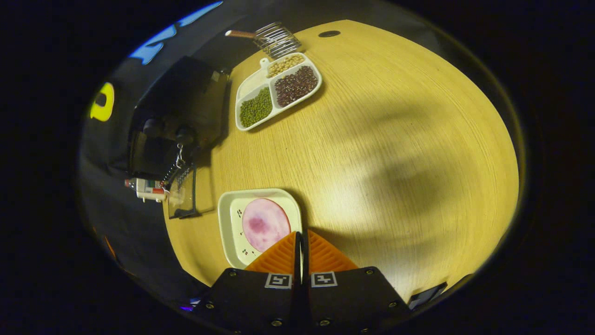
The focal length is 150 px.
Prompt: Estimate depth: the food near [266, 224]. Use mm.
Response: Approximately 169 millimetres

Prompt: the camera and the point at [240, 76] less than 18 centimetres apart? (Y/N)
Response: N

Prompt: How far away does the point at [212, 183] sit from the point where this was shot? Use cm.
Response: Approximately 26.1 centimetres

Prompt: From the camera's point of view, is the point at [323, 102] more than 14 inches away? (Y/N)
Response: N

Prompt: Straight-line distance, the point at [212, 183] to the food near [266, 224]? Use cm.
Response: Approximately 16.9 centimetres

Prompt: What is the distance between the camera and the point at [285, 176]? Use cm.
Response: Approximately 17.3 centimetres

